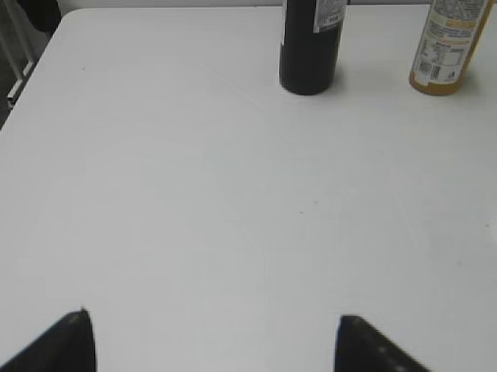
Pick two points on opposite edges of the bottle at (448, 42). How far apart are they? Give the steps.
True size ≈ 5.0 cm
Edges: (422, 32), (472, 52)
Size in pixels = sqrt((472 - 422)^2 + (52 - 32)^2) = 54 px
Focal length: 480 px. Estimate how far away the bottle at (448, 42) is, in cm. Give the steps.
Distance from the camera = focal length * true size / size in pixels = 480 * 5.0 / 54 = 44.4 cm
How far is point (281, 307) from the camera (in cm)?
36.7
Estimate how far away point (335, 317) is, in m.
0.358
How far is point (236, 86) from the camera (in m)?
0.547
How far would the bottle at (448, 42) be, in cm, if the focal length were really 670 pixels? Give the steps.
Distance from the camera = focal length * true size / size in pixels = 670 * 5.0 / 54 = 62.0 cm
